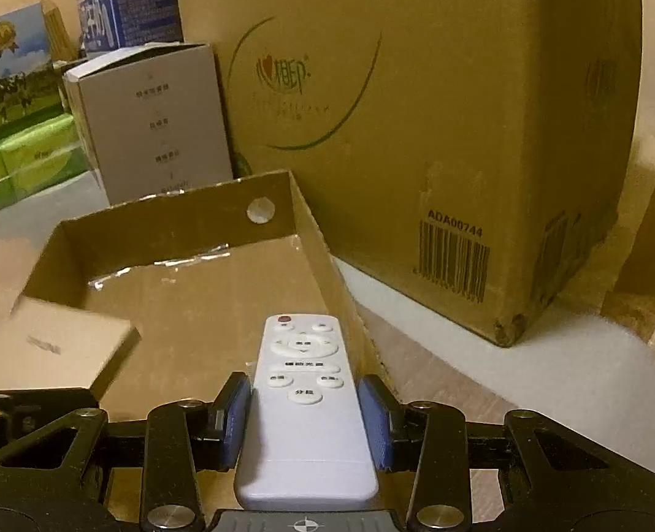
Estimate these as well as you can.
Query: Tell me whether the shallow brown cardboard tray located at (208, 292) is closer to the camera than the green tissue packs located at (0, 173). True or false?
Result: True.
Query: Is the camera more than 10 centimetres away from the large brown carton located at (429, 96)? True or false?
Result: True.
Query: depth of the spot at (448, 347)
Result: 291 millimetres.
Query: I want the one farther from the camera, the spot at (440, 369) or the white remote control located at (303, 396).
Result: The spot at (440, 369).
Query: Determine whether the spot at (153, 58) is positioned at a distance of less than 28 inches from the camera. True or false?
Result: True.
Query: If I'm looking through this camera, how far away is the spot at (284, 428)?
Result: 113 millimetres.
